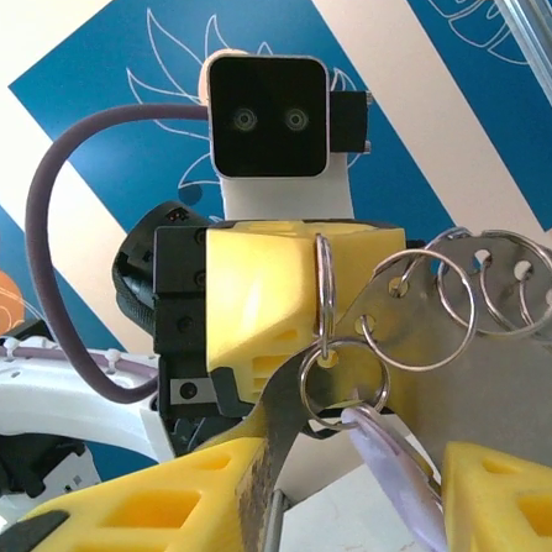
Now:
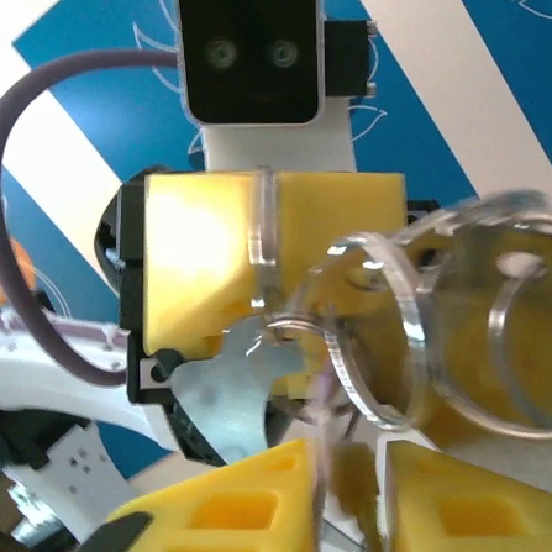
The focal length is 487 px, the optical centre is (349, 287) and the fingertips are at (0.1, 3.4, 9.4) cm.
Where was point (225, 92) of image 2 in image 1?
[246, 150]
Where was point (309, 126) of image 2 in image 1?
[316, 178]
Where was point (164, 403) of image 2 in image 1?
[188, 417]
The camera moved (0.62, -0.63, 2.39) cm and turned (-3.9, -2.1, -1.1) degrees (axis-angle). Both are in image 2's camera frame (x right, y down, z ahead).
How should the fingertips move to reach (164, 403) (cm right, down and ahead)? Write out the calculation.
Match in image 1: (188, 417)
Lens distortion: small
Without the rotation = (188, 417) rotated by (3.9, 2.1, 1.1) degrees = (208, 378)
Shift in x = 208 − 164 = 44 px
Pixels from centre = 208 − 349 = -141 px
Depth = (focal length × move right − pixels from centre × move ahead) / shift = (487 × 0.62 − (-141) × 2.39) / 44 = (301.94 − (-336.99)) / 44 = 638.93 / 44 = 14.5 cm
Right of the camera = (x − centre x) × depth / focal length = (164 − 349) × 14.5 / 487 = -5.5 cm
Down from the camera = (y − centre y) × depth / focal length = (403 − 287) × 14.5 / 487 = 3.5 cm
From the fingertips = (right, down, depth) − fingertips = (-5.5, 3.5, 14.5) − (0.1, 3.4, 9.4) = (-5.6, 0.1, 5.1) cm
Between the fingers? no
